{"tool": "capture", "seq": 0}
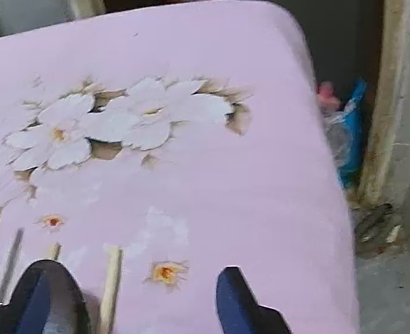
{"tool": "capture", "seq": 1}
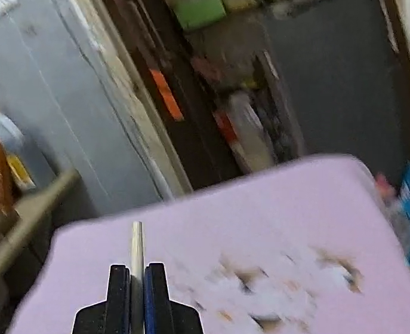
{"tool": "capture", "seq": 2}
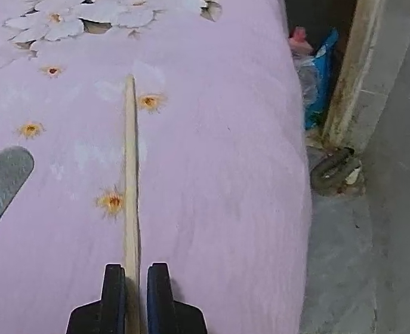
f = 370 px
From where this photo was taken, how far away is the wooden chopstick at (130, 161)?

About 0.168 m

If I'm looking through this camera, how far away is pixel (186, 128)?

About 0.183 m

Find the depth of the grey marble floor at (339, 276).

About 0.902 m

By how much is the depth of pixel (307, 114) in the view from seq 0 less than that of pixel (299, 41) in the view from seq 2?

0.994 m

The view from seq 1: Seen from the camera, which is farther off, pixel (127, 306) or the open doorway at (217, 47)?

The open doorway at (217, 47)

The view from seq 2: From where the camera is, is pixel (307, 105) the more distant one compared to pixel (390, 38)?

Yes

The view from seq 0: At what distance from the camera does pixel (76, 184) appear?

About 0.205 m

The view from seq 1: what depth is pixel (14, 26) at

About 0.767 m

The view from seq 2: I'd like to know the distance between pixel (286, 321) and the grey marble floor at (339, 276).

About 0.868 m

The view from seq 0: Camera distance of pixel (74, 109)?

About 0.278 m

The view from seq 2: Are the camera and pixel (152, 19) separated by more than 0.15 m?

Yes

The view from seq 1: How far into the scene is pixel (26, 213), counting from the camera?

About 0.776 m

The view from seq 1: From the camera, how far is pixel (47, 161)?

About 0.925 m

